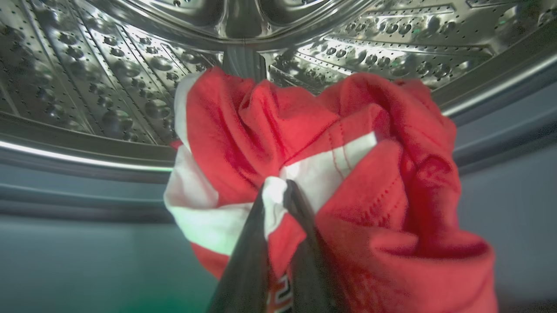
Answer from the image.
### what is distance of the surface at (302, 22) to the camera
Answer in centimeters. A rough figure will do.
~32 cm

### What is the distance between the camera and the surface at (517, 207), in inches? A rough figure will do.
~7 in

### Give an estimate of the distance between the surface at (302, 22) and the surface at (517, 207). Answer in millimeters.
~344 mm

